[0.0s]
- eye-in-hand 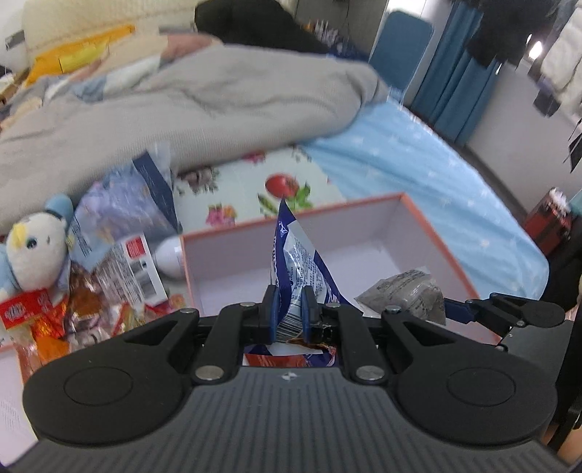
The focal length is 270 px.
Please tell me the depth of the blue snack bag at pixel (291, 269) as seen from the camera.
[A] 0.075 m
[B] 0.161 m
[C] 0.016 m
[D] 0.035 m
B
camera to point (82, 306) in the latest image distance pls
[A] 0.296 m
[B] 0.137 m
A
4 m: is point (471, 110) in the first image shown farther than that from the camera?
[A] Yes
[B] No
B
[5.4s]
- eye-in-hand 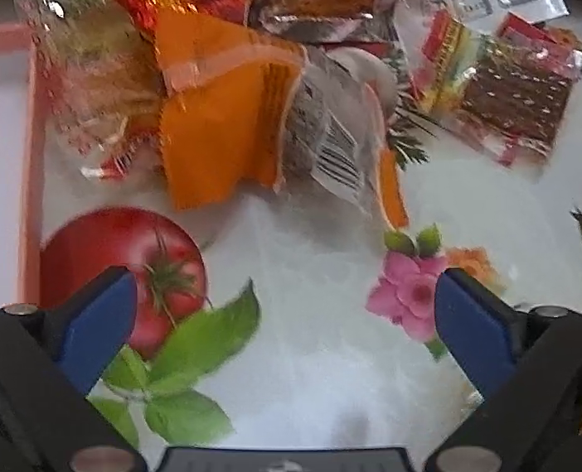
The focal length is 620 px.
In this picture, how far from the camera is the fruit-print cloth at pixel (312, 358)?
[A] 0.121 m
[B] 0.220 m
B
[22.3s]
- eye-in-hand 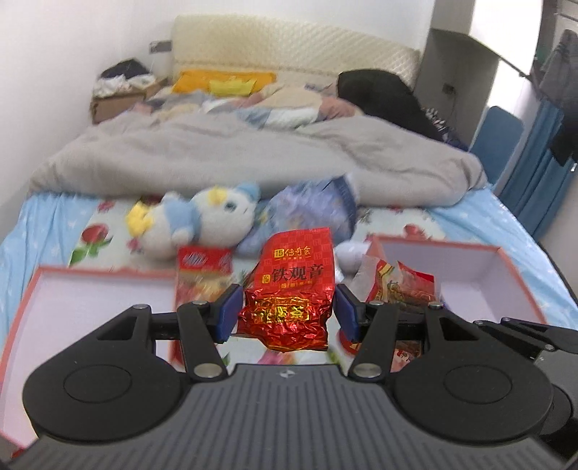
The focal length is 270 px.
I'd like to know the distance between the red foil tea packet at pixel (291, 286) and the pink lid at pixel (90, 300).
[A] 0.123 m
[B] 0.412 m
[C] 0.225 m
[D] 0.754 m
B
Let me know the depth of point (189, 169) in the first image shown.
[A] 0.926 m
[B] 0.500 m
B
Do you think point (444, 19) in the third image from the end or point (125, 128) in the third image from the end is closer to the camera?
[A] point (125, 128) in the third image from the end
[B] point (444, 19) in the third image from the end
A
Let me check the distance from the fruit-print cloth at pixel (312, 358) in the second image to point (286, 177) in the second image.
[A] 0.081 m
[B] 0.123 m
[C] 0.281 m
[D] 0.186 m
A
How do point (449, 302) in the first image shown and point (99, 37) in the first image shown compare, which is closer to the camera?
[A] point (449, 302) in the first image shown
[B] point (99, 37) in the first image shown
A
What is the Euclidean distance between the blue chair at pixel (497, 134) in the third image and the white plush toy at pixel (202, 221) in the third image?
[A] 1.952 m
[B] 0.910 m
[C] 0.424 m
A
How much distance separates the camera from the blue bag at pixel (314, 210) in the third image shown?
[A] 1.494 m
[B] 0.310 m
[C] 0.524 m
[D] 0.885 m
C
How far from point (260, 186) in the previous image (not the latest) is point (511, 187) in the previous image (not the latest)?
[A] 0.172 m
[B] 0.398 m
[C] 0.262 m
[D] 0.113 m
D
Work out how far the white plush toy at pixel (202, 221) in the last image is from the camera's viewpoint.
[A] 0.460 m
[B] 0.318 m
A
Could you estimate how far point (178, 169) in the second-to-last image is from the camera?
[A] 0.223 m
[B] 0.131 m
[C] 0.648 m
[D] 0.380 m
A
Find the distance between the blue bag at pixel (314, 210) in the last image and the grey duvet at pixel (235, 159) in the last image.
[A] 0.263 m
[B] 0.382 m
A
